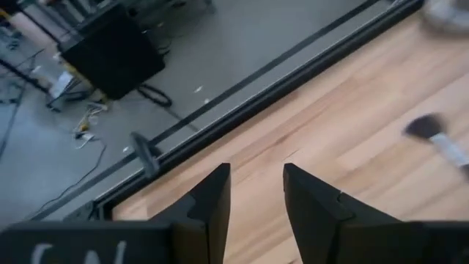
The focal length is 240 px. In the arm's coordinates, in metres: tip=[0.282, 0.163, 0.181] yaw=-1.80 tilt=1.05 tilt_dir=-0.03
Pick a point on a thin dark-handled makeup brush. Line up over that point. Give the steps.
Thin dark-handled makeup brush: at (426, 128)
Going straight down, the gripper lands at: (304, 257)
Gap right in the picture ≈ 0.162 m
Gap up in the picture ≈ 0.124 m
Picture right, in the arm's axes = (cos(yaw), sin(yaw)) = (cos(-1.80), sin(-1.80)) = (-0.227, -0.974)
Picture up, in the arm's axes = (-sin(yaw), cos(yaw)) = (0.974, -0.227)
Move = gap right · picture right + gap up · picture up = 0.162 · (-0.227, -0.974) + 0.124 · (0.974, -0.227) = (0.084, -0.186) m
Target = tip + move = (0.282, 0.163) + (0.084, -0.186) = (0.366, -0.023) m
Distance to move = √(0.084² + (-0.186)²) = 0.204 m
Lined up before the move (within 0.02 m)? 0.204 ≥ 0.02, so no
